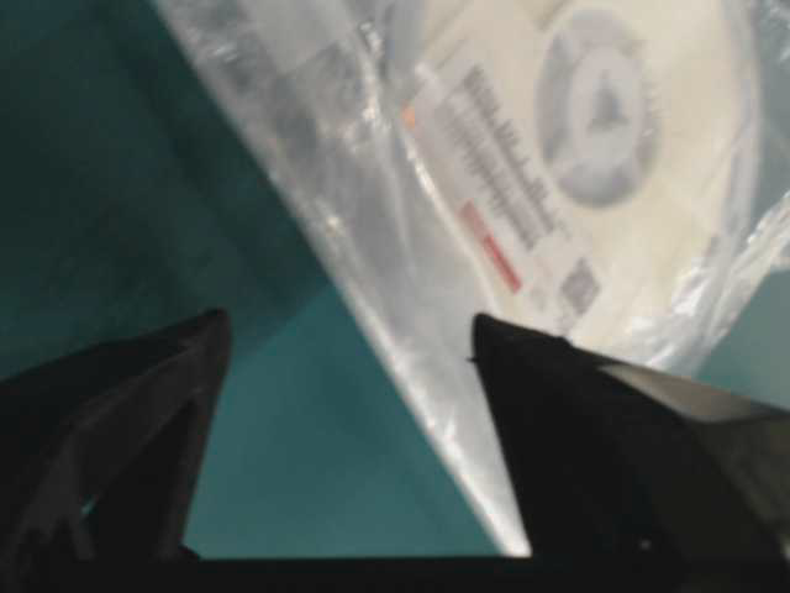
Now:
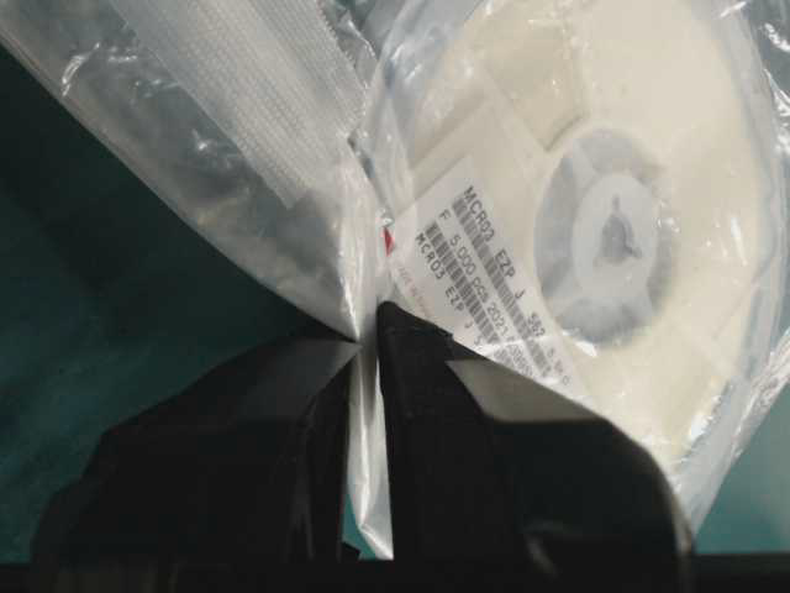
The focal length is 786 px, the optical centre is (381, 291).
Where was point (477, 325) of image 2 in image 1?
[488, 188]
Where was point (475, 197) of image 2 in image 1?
[482, 73]
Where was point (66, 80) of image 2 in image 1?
out of view
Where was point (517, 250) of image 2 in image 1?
[520, 120]
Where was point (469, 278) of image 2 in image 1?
[480, 147]
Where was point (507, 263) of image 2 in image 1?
[512, 132]
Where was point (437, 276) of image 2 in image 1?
[453, 144]
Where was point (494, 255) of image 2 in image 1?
[501, 124]
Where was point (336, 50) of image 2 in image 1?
out of view
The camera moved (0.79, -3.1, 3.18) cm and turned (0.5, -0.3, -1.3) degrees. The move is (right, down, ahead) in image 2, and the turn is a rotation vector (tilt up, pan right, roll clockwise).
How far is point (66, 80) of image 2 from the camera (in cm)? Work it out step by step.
In image 1: out of view, so can't triangulate
Depth ≈ 13.1 cm
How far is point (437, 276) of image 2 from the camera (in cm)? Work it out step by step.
In image 1: (453, 144)
Lens distortion: small
With the camera's turn undone = (453, 144) rotated by (-0.5, 0.3, 1.3) degrees = (460, 153)
Disparity in y = 153 - 276 = -123 px
Pixels from centre = 153 - 291 = -138 px
Depth = (focal length · move down - pixels from centre · move ahead) / disparity = (786 · (-3.1) - (-138) · 3.18) / (-123) = (-2436.6 - (-438.84)) / (-123) = -1997.76 / (-123) = 16.2 cm
